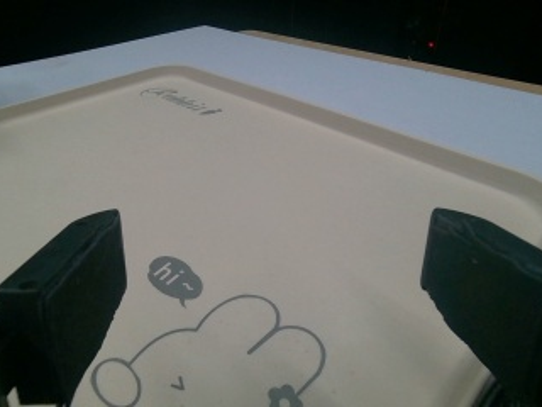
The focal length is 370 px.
Depth reading at the tray @ x=221, y=170, in mm?
Answer: About 243 millimeters.
what is distance of the spot at x=456, y=207 to the camera
Measure in mm.
Answer: About 210 millimeters.
what is distance of the spot at x=449, y=219 to the camera
Measure in mm.
Answer: About 89 millimeters.
How far from the camera would you say the spot at x=337, y=107 is, in mm?
Answer: About 337 millimeters.
What's the range from the camera to the spot at x=298, y=68, in mm?
Answer: About 431 millimeters.
Which is farther away in this picture, the spot at x=415, y=160 or the spot at x=314, y=377?
Answer: The spot at x=415, y=160.
